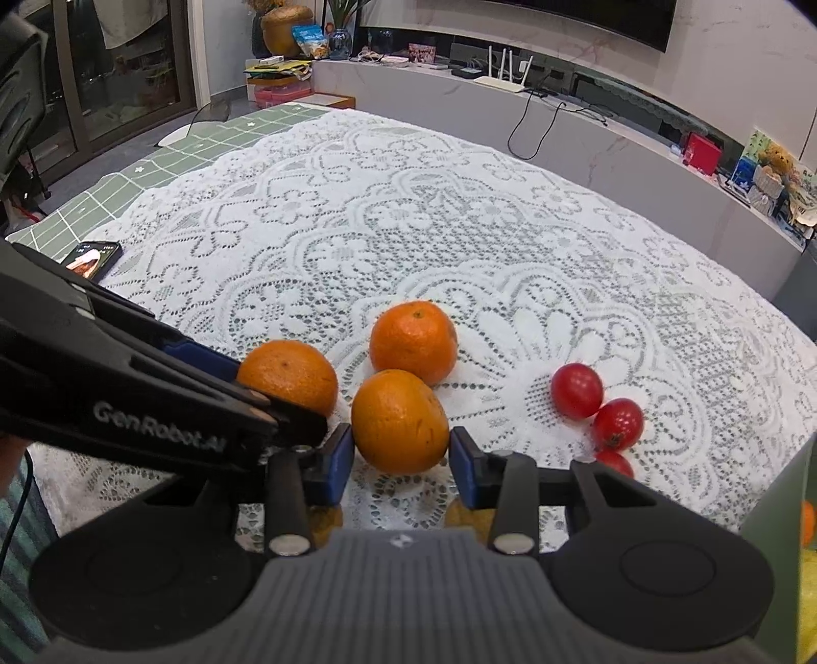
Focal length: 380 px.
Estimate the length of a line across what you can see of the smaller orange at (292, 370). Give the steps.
Actual span ≈ 4.6 cm
Opposite edges: (247, 354), (338, 388)
Span in the image = √((338 − 247)² + (388 − 354)²) = 97 px
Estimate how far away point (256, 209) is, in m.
0.324
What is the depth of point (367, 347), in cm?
22.5
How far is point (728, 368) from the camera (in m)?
0.237
